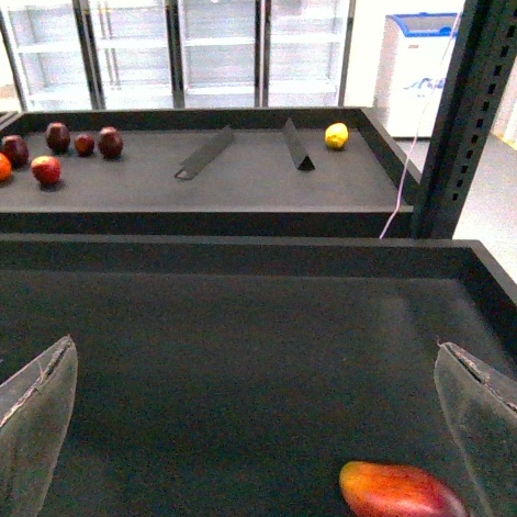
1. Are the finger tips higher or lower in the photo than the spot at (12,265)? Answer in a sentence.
The finger tips are lower in the photo.
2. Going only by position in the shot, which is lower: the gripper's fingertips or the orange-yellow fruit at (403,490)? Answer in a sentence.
The orange-yellow fruit at (403,490) is lower in the shot.
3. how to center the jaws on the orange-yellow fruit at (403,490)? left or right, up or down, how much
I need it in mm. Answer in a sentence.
Aligning the claw with the orange-yellow fruit at (403,490) in the tool frame takes 173 mm to the right and 343 mm down.
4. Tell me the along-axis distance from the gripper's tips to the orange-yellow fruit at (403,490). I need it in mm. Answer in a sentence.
The fingertips would come level with the orange-yellow fruit at (403,490) after a forward move of 181 mm.
